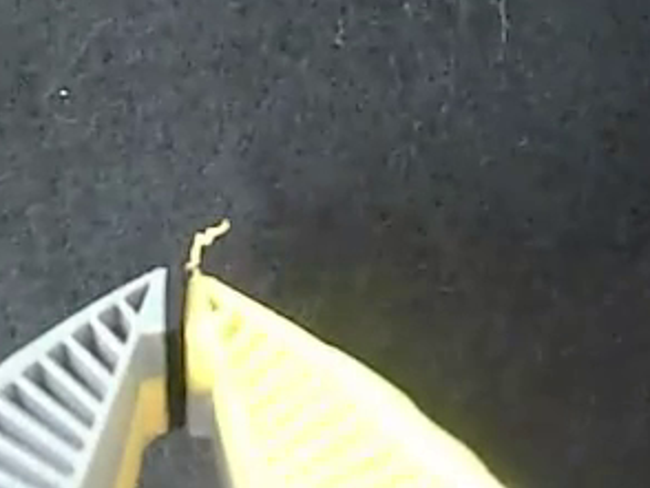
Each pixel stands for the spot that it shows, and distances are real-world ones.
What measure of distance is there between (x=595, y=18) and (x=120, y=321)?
7.8cm

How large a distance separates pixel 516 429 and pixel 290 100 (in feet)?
0.183

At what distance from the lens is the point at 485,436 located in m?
0.144

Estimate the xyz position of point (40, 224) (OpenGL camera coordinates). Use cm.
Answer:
(-4.4, 0.3, -15.4)

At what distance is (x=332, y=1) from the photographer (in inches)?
5.85

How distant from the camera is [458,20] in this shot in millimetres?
146

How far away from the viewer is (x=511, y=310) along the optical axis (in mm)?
144

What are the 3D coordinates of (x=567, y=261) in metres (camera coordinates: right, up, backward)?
(0.033, -0.002, -0.143)

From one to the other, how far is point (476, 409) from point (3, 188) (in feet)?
0.257

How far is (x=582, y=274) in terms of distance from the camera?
5.62 inches

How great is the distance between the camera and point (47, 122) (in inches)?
6.07

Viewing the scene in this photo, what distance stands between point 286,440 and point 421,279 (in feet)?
0.161

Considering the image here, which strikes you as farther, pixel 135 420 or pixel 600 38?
pixel 600 38

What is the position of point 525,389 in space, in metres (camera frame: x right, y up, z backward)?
(0.027, -0.020, -0.143)

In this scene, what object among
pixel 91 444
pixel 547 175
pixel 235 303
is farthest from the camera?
pixel 547 175

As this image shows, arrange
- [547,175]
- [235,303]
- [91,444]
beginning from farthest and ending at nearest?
[547,175], [235,303], [91,444]

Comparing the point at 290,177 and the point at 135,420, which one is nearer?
the point at 135,420

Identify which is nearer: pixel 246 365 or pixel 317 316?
pixel 246 365

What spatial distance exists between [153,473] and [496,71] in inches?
3.02

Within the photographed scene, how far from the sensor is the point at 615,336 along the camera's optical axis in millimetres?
142

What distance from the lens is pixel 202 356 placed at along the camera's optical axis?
4.54 inches

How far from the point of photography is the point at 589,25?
0.470 feet
